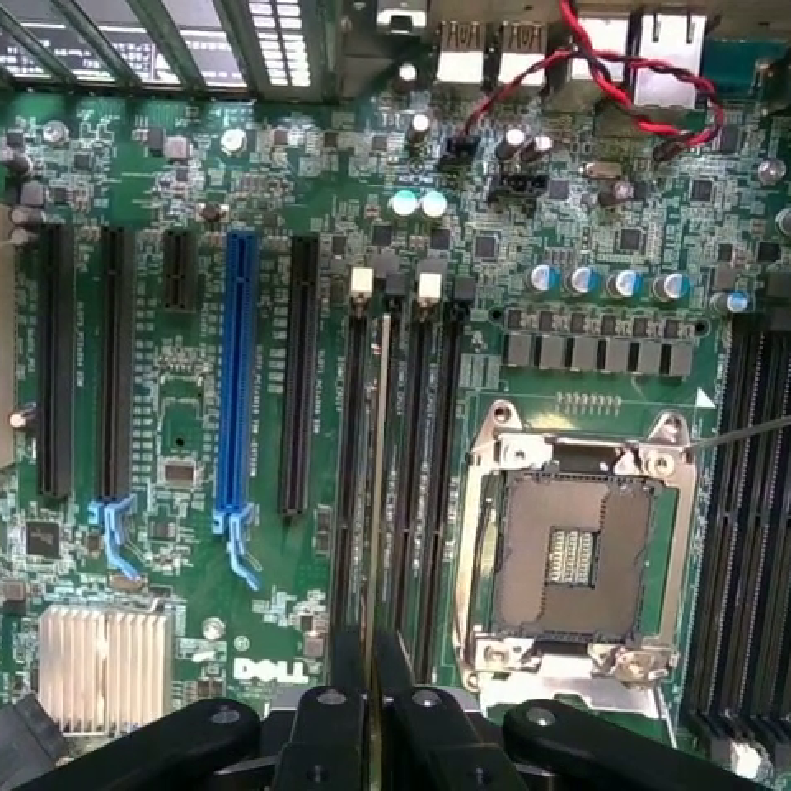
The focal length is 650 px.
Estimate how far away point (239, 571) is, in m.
0.208
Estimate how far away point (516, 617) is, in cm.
22.3
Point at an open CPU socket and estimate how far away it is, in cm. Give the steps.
Location: (580, 561)
Opposite edges: (462, 552), (686, 567)
Size in pixels = √((686 − 462)² + (567 − 552)²) = 225 px
Physical size ≈ 7.7 cm
Depth = focal length × physical size / size in pixels = 650 × 7.7 / 225 = 22.2 cm
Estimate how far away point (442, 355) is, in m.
0.212
